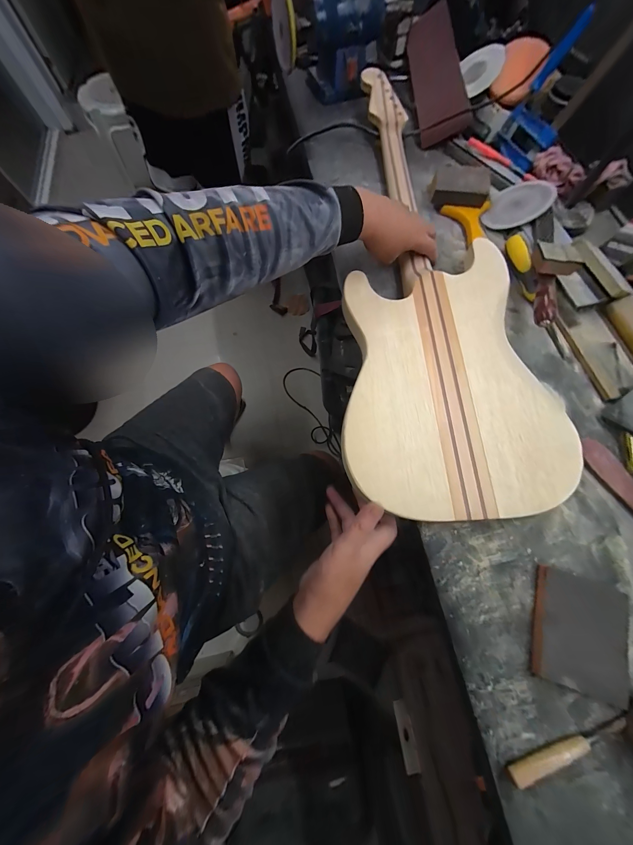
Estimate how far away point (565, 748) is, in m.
0.28
